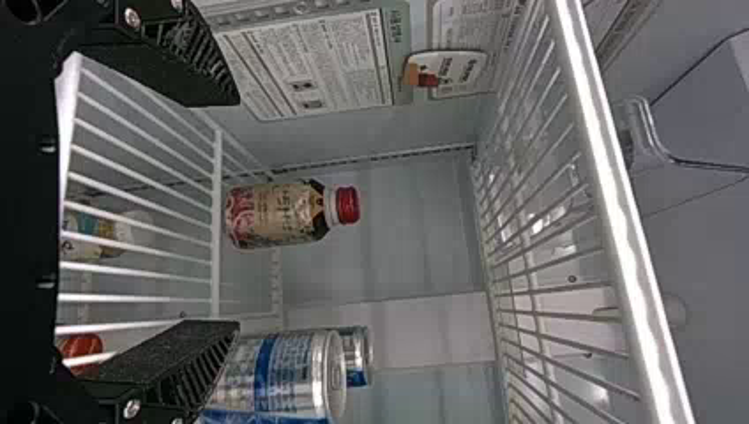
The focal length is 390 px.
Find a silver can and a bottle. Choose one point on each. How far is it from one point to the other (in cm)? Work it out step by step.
Silver can: at (354, 334), depth ≈ 34.0 cm
Bottle: at (285, 214), depth ≈ 36.6 cm
Difference across the image ≈ 12.6 cm
Depth difference = 36.6 - 34.0 = 2.6 cm
Distance = √(difference across the image² + depth difference²) = √(12.6² + 2.6²) = 12.9 cm
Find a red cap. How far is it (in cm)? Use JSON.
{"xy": [347, 196], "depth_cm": 37.7}
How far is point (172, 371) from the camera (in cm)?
12.7
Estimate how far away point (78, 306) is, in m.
0.535
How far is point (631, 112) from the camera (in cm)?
19.0
